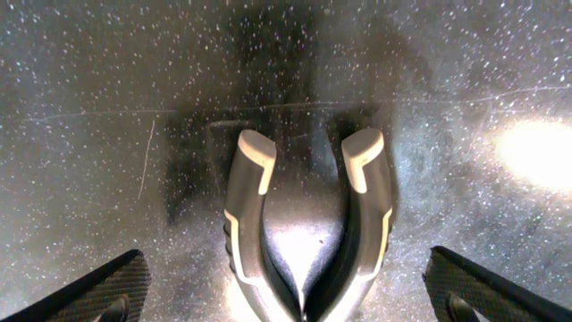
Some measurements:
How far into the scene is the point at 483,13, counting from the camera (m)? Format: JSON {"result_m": 0.088}
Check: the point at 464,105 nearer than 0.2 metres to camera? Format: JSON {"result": true}
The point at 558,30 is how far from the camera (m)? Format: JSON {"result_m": 0.091}
